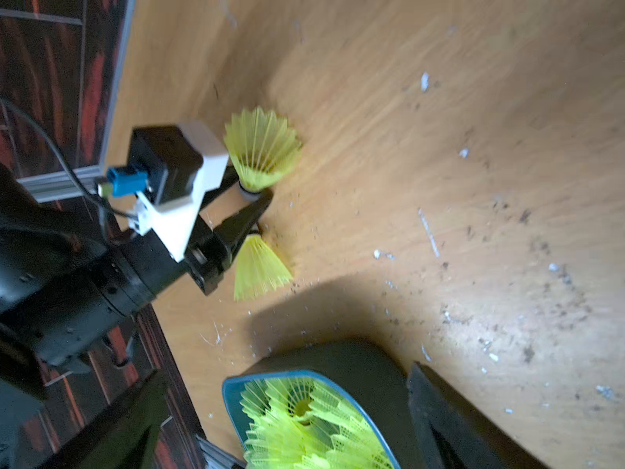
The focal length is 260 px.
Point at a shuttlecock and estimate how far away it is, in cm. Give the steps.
Pixel: (261, 142)
Endpoints: (247, 110), (278, 180)
Span in the image = √((278 - 247)² + (180 - 110)²) = 77 px
True span ≈ 7.0 cm
Distance from the camera = focal length · true span / span in the image = 260 · 7.0 / 77 = 23.6 cm
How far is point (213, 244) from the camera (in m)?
0.246
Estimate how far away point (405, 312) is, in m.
0.201
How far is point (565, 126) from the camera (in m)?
0.121
